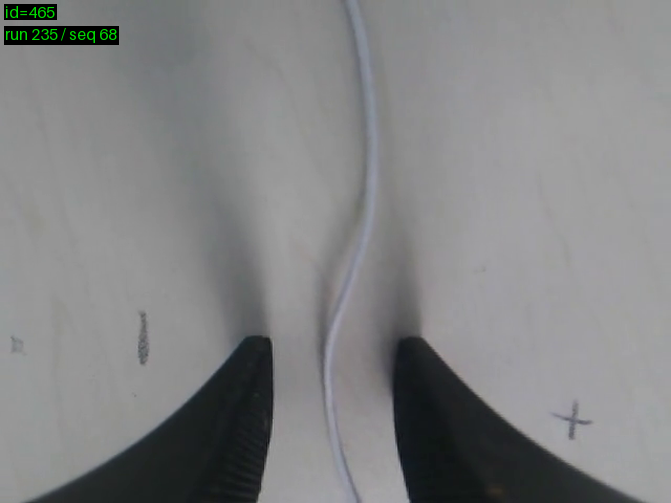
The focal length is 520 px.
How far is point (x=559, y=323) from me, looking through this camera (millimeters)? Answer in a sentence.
Along the camera's viewing axis, point (x=559, y=323) is 122 millimeters out.
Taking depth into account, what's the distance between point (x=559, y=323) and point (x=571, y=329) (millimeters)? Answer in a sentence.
Point (x=571, y=329) lies at a distance from point (x=559, y=323) of about 3 millimeters.
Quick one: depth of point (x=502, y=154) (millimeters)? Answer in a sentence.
In this image, the depth of point (x=502, y=154) is roughly 114 millimeters.
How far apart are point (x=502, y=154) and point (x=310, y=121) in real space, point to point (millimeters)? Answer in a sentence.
The real-world distance between point (x=502, y=154) and point (x=310, y=121) is approximately 43 millimeters.
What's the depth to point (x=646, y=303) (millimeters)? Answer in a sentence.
Point (x=646, y=303) has a depth from the camera of 120 millimeters.
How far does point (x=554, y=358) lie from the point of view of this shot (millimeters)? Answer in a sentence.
The picture puts point (x=554, y=358) at a depth of 124 millimeters.
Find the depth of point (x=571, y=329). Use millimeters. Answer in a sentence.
The z-distance from the camera to point (x=571, y=329) is 122 millimeters.
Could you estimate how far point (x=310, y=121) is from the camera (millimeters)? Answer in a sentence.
From the lens, point (x=310, y=121) is about 115 millimeters away.
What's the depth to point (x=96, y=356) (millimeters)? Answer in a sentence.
By my estimate, point (x=96, y=356) is 130 millimeters from the camera.
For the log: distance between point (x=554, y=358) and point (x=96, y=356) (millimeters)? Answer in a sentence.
The real-world distance between point (x=554, y=358) and point (x=96, y=356) is approximately 112 millimeters.
